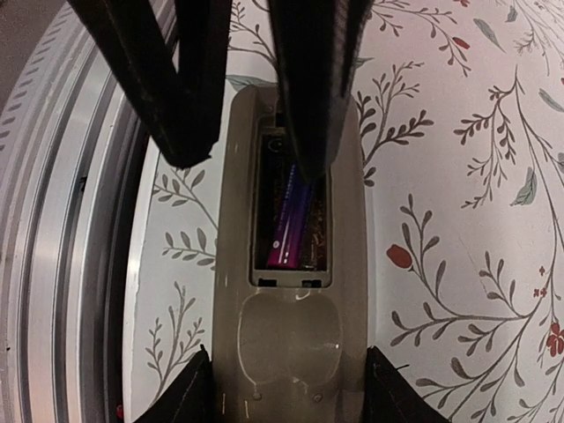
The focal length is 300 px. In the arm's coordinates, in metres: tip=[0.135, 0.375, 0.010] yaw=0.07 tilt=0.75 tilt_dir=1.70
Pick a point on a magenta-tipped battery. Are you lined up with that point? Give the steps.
Magenta-tipped battery: pixel (285, 248)
Where the gripper would land if it went straight down: (287, 363)
Error right in the picture ~ 0.002 m
Error up in the picture ~ 0.037 m
Picture right, in the arm's axes = (cos(yaw), sin(yaw)) = (cos(0.07), sin(0.07)) = (0.998, 0.070)
Picture up, in the arm's axes = (-sin(yaw), cos(yaw)) = (-0.070, 0.998)
Move = error right * picture right + error up * picture up = 0.002 * (0.998, 0.070) + 0.037 * (-0.070, 0.998) = (-0.001, 0.037) m
Target = tip + move = (0.135, 0.375) + (-0.001, 0.037) = (0.134, 0.412) m
Length of the move = sqrt((-0.001)**2 + 0.037**2) = 0.037 m
Lined up (within 0.02 m)? 0.037 >= 0.02, so no
